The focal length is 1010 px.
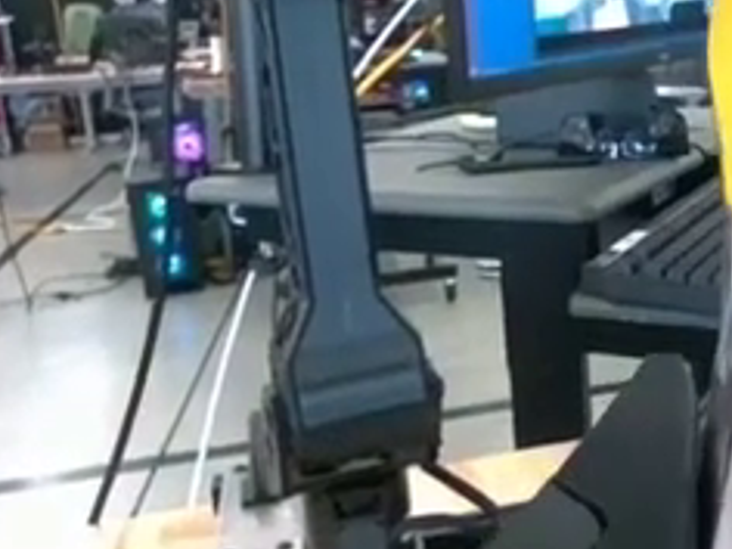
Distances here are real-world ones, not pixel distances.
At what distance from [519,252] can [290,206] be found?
40.5 centimetres

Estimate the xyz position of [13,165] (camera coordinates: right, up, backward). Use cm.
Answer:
(-165.0, 53.9, -541.3)

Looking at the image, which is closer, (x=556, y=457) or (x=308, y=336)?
(x=308, y=336)

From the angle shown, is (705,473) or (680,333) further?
(680,333)

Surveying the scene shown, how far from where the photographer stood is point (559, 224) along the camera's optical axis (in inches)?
33.31

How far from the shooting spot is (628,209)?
0.89 meters

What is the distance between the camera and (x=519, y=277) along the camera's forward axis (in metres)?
0.88

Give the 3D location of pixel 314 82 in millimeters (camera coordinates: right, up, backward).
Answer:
(-22, 92, -497)

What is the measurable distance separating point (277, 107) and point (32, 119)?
5.14 meters

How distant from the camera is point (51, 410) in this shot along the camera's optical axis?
10.891 feet

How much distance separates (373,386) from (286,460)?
60 mm

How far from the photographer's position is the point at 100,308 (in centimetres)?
426.0

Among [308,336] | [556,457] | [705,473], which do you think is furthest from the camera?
[556,457]

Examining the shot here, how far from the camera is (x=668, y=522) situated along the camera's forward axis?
0.220 ft

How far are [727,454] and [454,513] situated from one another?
57.0cm

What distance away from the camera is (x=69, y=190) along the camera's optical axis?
5.24 meters

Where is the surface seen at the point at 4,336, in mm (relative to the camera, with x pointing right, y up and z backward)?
(-1250, -216, -4042)

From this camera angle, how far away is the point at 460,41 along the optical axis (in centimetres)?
81.9

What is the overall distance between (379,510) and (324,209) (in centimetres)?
16.9

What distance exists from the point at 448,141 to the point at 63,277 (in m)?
3.62

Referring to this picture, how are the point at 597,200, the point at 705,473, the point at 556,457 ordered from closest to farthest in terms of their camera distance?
the point at 705,473
the point at 556,457
the point at 597,200

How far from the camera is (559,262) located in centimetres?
85.6

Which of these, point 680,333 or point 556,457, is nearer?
point 556,457
